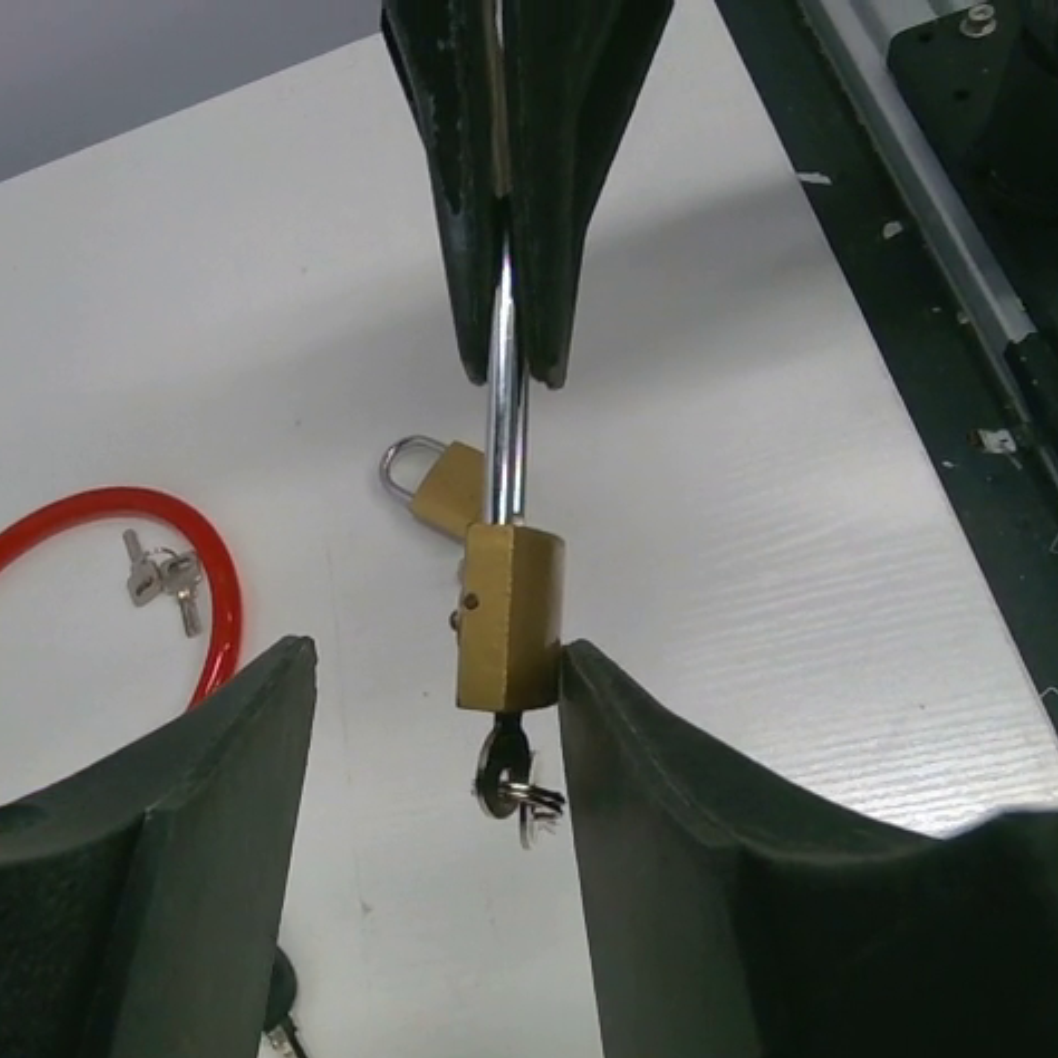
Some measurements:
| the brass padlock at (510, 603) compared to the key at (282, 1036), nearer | the brass padlock |
